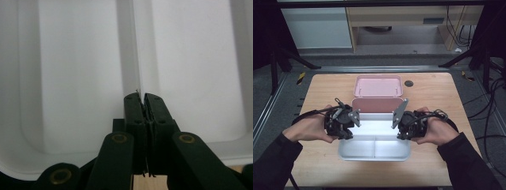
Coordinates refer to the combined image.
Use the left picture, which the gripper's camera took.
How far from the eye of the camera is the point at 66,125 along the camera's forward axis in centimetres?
18.2

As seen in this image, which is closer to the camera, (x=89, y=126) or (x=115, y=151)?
(x=115, y=151)

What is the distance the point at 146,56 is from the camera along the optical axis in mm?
190

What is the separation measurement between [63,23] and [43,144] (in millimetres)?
123

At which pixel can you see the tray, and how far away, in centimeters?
(77, 71), 18.7 centimeters

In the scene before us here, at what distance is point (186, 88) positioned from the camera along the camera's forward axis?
7.43 inches

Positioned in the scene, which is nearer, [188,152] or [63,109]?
[188,152]

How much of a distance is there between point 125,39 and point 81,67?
5.2cm

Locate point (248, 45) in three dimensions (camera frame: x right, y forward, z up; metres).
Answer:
(0.124, 0.189, 0.050)

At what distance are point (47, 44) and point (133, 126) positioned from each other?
0.152m

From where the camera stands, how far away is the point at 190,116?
0.611 ft

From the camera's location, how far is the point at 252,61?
0.613 ft

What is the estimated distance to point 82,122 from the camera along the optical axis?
0.182 metres

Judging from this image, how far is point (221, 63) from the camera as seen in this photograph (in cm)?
19.1

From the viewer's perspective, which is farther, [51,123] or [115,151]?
[51,123]

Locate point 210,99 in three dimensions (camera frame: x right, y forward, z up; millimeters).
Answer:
(85, 188, -4)

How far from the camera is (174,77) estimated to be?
0.189 m
